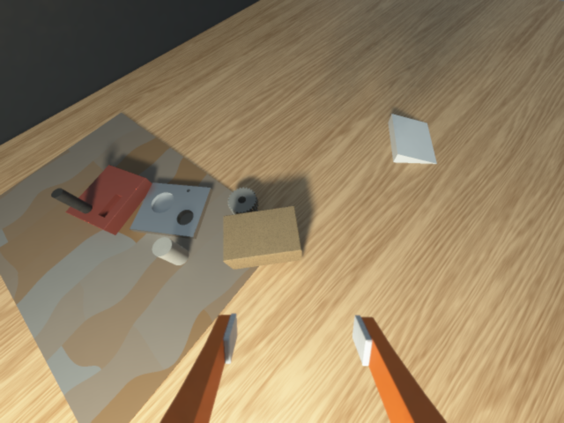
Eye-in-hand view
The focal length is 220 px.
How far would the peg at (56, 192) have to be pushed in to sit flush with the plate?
4.4 cm
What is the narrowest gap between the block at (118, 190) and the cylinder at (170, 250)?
9.7 cm
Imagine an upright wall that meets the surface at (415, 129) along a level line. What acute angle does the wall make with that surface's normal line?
16 deg
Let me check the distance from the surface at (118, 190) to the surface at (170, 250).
15.4 cm
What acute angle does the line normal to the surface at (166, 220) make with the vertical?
0 deg
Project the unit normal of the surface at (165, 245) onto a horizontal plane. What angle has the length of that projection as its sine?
0 deg
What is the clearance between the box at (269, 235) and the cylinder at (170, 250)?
6.0 cm
